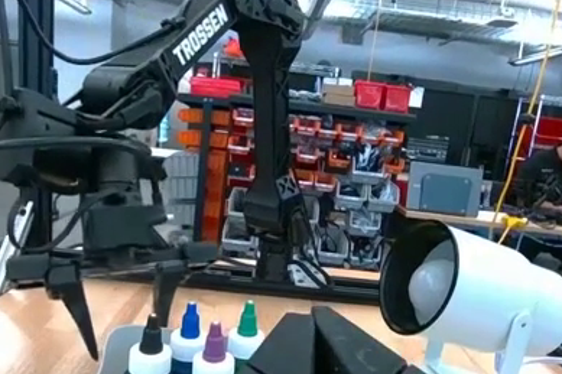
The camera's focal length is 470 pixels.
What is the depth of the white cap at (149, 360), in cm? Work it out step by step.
True size ≈ 2.7 cm
Edge pixels: (129, 360), (171, 362)
Apparent size = √((171 - 129)² + (362 - 360)²) = 42 px
Depth = focal length · true size / apparent size = 470 · 2.7 / 42 = 30.2 cm
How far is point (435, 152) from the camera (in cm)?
408.1
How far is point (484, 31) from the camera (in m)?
4.477
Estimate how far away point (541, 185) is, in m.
2.766
